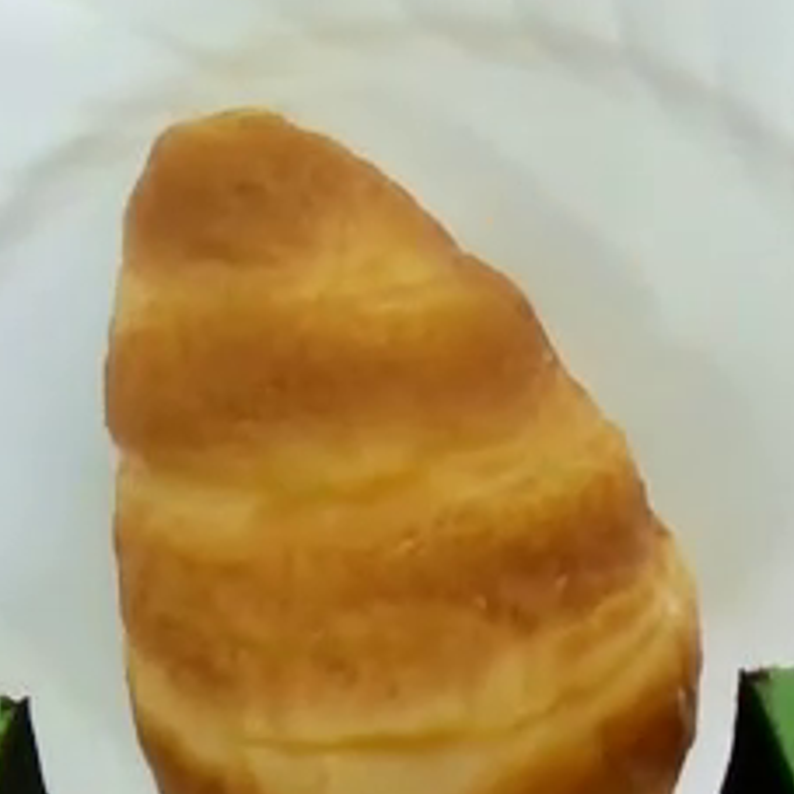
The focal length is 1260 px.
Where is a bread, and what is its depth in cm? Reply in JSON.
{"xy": [407, 585], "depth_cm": 12.6}
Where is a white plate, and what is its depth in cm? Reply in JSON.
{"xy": [694, 47], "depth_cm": 13.9}
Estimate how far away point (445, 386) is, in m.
0.129
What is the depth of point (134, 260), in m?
0.134
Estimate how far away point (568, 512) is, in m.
0.132
